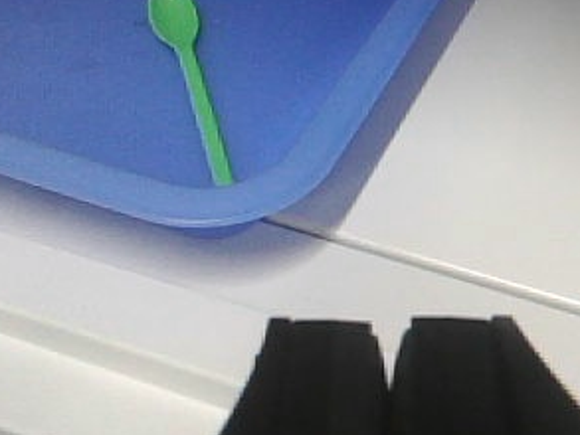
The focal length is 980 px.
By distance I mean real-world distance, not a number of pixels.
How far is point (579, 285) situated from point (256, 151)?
10.7 centimetres

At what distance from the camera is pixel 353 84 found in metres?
0.292

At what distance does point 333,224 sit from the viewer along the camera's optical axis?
290 millimetres

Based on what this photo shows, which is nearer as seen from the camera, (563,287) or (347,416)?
(347,416)

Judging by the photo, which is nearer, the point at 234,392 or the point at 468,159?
the point at 234,392

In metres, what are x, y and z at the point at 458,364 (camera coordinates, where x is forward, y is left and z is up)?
(0.112, -0.019, -0.017)

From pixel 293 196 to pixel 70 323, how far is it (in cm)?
6.6

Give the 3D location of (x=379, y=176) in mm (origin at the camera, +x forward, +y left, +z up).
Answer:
(306, -28, 13)

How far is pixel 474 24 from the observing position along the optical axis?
0.370 meters

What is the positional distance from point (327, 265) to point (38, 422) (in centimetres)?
8.3

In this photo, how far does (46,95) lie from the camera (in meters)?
0.333

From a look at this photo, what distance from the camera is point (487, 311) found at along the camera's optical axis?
0.873ft

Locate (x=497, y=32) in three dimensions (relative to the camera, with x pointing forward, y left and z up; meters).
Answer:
(0.366, -0.079, 0.071)

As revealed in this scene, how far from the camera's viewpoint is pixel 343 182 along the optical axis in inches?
11.95

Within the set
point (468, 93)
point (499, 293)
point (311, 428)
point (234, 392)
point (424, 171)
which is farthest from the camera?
point (468, 93)

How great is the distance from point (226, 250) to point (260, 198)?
32 mm

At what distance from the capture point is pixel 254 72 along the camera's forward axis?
342 millimetres

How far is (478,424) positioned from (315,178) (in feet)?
0.540

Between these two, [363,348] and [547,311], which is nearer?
[363,348]

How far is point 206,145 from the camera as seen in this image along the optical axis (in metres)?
0.309

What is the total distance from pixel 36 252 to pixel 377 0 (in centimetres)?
16.8

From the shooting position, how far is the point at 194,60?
341mm

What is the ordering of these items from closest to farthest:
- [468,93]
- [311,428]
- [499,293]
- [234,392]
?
[311,428] → [234,392] → [499,293] → [468,93]
